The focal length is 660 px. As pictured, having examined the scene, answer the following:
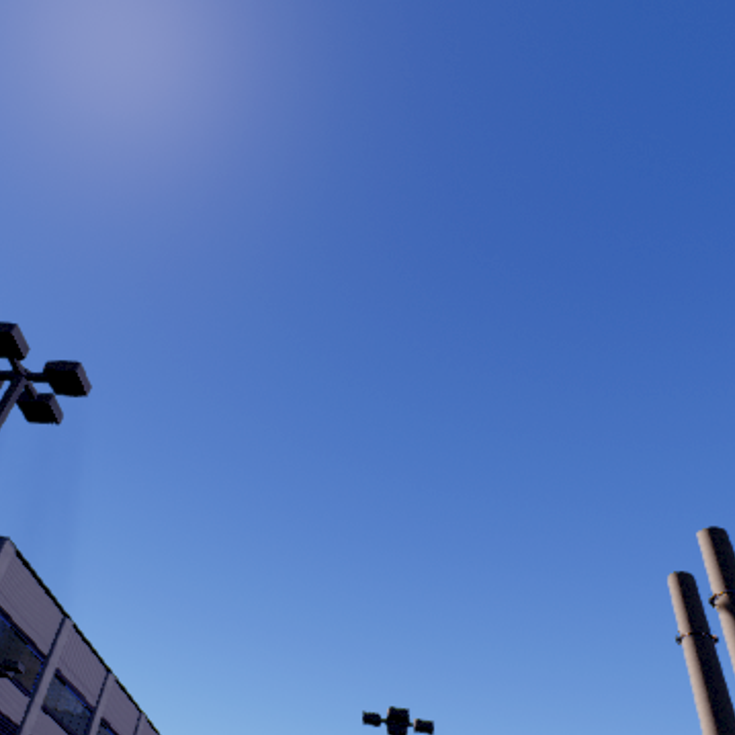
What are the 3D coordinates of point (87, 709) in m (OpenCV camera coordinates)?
(-16.63, 20.13, 35.95)

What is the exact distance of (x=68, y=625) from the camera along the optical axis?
32767 millimetres

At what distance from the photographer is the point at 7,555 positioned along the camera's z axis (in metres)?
26.9

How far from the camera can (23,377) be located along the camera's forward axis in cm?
1106

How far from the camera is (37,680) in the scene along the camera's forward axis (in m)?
30.2

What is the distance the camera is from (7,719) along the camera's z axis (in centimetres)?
2771

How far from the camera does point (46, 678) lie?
3064 centimetres

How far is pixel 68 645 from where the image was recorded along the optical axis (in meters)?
33.3

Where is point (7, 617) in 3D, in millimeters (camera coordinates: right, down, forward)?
(-16497, 11404, 27439)

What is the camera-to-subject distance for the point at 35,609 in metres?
29.8

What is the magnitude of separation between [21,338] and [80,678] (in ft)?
105

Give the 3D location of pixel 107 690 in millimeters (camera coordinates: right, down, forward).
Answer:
(-16219, 20012, 37974)

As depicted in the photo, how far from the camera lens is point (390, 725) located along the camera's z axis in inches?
914
